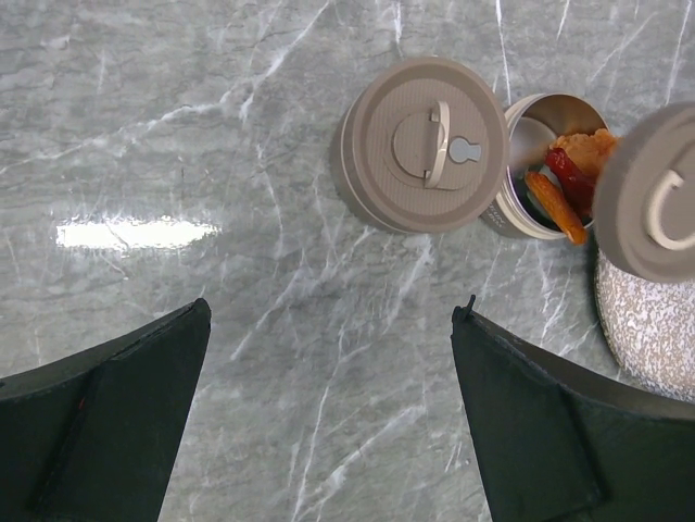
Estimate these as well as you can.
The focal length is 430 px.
* **the lid at (645, 189) side relative to gripper (left/right):** right
* **fingertips to the lid at (645, 189) along approach axis:** 4.7 in
* **the speckled plate at (647, 318) side relative to gripper (left/right):** right
* **end effector to the handle at (440, 114) axial:** 6.0 in
* **the handle at (440, 114) left-right offset:** 2.4 in right
* **fingertip plane to the speckled plate at (647, 318):** 5.9 in
* **fingertip distance (the food at (541, 187)):** 9.7 in
